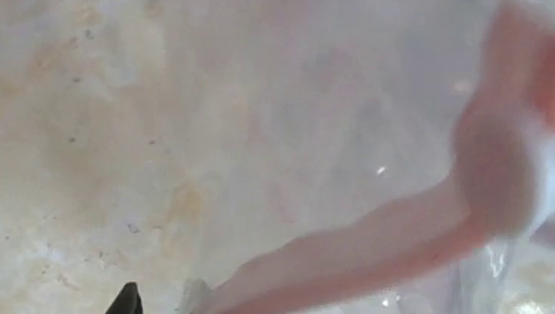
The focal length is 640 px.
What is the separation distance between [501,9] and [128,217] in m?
0.220

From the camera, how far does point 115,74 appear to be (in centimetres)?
27.3

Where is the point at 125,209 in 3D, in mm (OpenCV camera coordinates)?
(-70, 24, 283)

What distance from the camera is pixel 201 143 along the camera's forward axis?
295 mm

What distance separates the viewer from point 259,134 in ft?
1.007

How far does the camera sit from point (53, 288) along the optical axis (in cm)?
27.3

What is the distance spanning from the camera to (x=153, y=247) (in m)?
0.291

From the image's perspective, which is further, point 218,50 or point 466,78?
point 466,78

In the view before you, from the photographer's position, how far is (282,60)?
307 mm

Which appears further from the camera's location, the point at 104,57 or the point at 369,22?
the point at 369,22

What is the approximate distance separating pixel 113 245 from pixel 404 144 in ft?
0.517

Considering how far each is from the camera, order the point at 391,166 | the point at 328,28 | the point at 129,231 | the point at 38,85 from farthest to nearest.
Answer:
the point at 391,166 > the point at 328,28 > the point at 129,231 > the point at 38,85

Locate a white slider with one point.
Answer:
[533, 147]

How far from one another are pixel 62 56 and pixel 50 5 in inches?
0.84

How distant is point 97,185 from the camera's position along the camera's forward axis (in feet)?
0.906

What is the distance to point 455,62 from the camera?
0.348 metres

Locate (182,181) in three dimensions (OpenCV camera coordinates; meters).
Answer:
(-0.045, 0.011, 0.293)

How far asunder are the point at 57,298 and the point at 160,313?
0.588 feet
